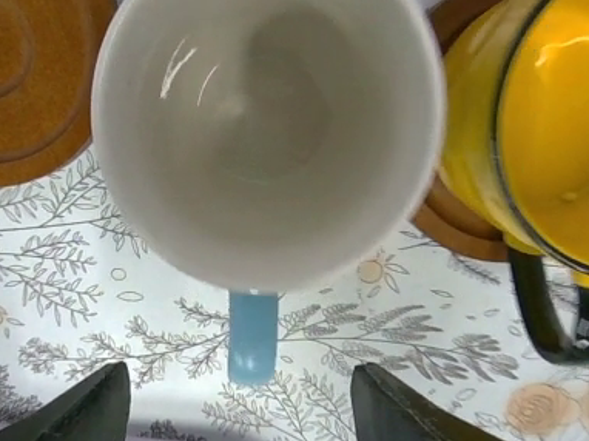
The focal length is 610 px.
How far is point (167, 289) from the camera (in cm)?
26.7
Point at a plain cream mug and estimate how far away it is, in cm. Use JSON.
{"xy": [265, 111], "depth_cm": 23.7}
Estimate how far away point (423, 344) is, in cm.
27.1
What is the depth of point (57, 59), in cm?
23.0
